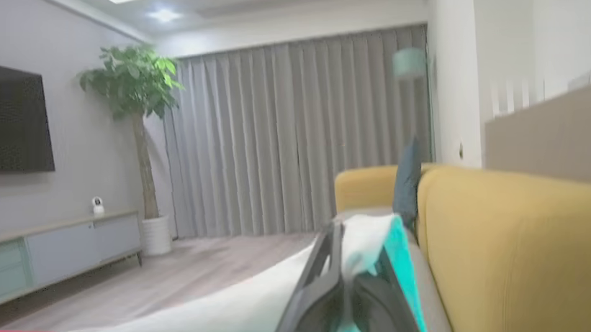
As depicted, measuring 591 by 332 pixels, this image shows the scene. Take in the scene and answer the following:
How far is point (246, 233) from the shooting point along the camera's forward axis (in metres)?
4.21

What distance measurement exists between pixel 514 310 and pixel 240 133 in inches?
153.56

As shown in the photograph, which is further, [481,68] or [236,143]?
[236,143]

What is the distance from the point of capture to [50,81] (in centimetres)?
311.7

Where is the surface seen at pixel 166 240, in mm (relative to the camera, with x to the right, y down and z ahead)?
(-1267, 748, 3655)

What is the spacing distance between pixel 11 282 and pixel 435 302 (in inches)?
95.87

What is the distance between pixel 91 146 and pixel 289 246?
1.96m

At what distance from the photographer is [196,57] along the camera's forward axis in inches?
170.68

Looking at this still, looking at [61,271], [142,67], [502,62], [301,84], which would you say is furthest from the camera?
[301,84]

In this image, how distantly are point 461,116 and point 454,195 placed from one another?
1.40 m

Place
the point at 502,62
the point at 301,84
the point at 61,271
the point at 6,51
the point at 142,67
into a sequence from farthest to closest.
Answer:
1. the point at 301,84
2. the point at 142,67
3. the point at 6,51
4. the point at 61,271
5. the point at 502,62

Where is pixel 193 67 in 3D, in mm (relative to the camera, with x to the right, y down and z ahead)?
(-1139, -1109, 4347)

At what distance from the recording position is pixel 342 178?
306.6 cm

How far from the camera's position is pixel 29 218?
2787mm

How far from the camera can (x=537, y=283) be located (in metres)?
0.47

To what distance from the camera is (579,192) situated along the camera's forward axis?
1.696 feet

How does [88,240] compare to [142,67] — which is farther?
[142,67]

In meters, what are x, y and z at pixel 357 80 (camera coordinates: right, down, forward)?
(0.672, -0.922, 3.873)

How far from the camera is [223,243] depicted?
3895 mm

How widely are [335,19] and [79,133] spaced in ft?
8.64

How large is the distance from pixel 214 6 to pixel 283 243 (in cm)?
249.6

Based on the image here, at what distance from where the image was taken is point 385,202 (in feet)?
9.29

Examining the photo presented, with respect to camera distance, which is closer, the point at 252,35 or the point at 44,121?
the point at 44,121
